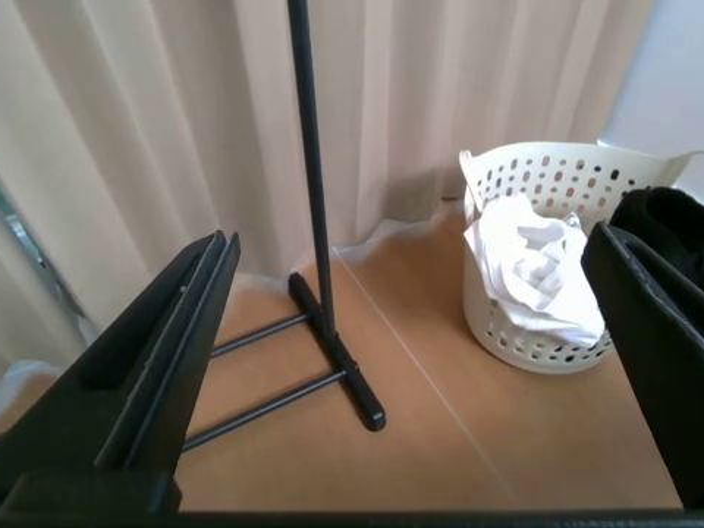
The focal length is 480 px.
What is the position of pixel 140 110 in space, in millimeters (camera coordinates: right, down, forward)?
(-315, -229, 730)

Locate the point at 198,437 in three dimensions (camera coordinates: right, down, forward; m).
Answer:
(-0.270, 0.308, 0.862)

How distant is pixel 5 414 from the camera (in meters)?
0.93

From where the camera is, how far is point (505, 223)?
72.6 cm

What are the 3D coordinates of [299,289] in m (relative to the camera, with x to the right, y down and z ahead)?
(-0.114, 0.057, 1.084)

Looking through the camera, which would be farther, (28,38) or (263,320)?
(263,320)

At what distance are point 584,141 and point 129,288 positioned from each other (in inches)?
48.09

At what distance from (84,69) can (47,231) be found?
0.26m

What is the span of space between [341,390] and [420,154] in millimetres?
544

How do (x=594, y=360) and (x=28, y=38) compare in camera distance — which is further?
(x=594, y=360)

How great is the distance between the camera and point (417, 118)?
1.02 meters

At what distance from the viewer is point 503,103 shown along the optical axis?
3.616 ft

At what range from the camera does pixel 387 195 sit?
1155 mm

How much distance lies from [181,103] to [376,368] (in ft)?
1.98

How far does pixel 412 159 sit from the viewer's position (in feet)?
3.58

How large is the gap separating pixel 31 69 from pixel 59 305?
1.326 feet

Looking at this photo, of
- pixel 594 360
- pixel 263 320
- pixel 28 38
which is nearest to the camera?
pixel 28 38

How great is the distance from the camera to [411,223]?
123.0cm

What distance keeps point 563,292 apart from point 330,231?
0.61m

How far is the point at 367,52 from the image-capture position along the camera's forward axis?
84.8 cm

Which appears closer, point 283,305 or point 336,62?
point 336,62

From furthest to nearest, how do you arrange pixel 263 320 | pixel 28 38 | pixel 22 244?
pixel 263 320, pixel 22 244, pixel 28 38

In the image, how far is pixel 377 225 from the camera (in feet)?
3.89
